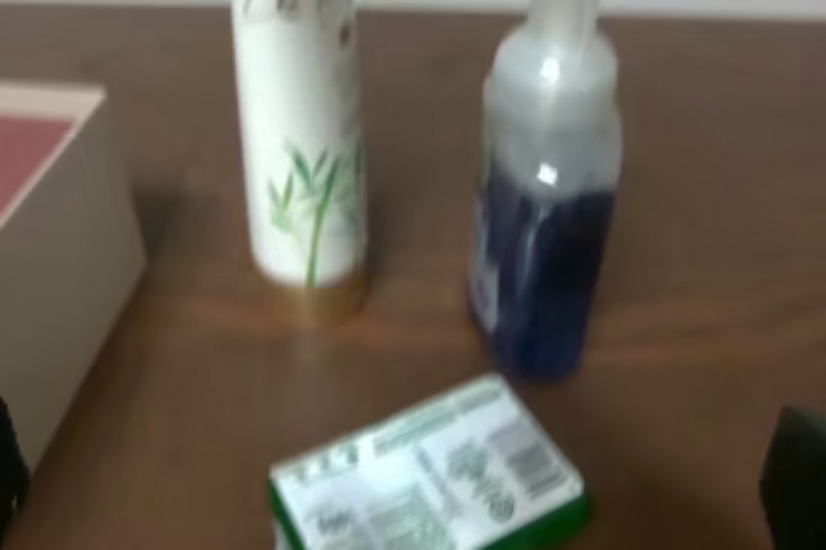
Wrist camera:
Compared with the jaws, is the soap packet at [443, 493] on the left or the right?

Right.

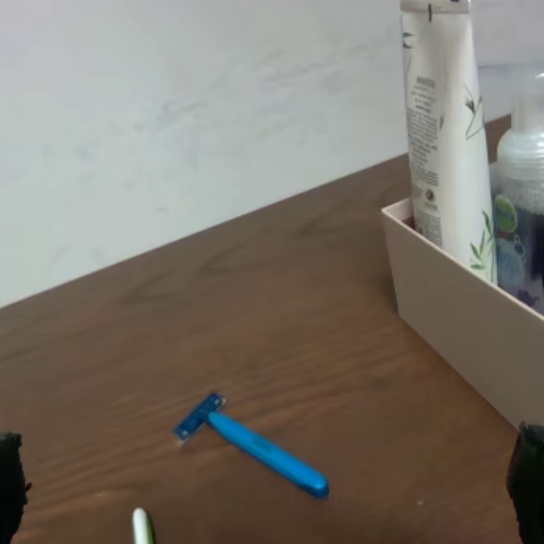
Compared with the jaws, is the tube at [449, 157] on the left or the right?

Right.

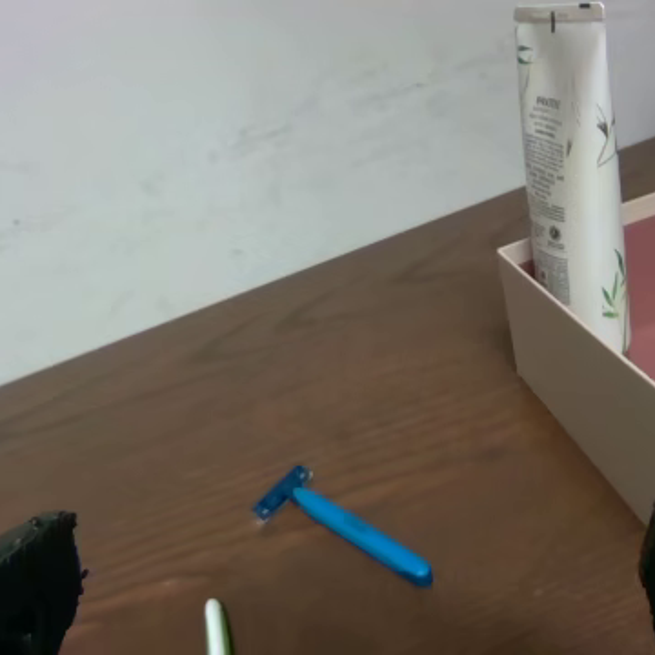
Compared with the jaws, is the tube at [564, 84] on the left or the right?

Right.

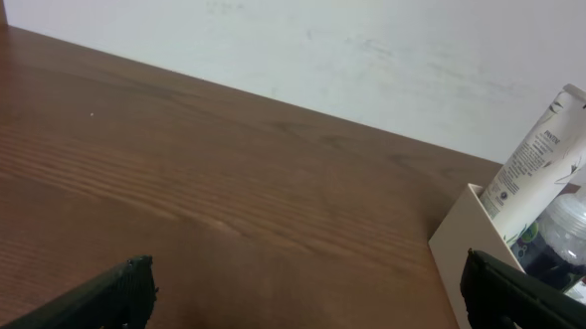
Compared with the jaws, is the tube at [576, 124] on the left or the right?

Right.

